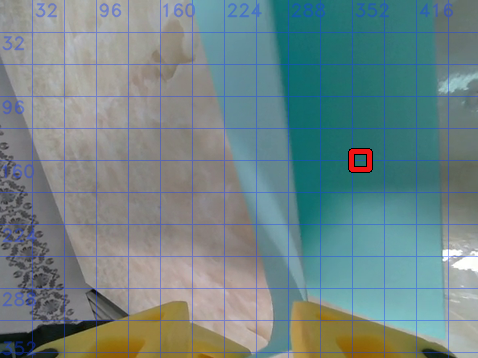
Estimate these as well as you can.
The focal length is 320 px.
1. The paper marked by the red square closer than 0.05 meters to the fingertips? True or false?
False.
